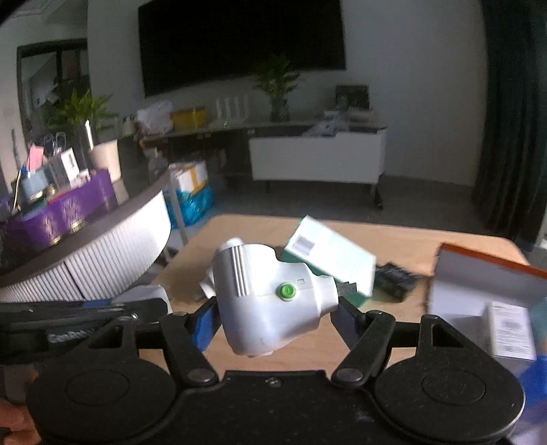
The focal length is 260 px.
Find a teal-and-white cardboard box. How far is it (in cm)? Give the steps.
Position in the image: (330, 258)
Endpoints: (291, 235), (373, 285)
Apparent size = √((373 - 291)² + (285 - 235)²) = 96 px
True size ≈ 9.6 cm
Depth = focal length · true size / apparent size = 260 · 9.6 / 96 = 26.0 cm
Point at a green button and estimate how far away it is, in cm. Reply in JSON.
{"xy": [288, 292], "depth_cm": 10.4}
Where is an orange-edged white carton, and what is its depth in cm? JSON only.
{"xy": [479, 291], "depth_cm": 23.1}
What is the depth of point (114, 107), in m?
1.539
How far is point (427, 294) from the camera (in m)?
0.249
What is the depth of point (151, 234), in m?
0.591
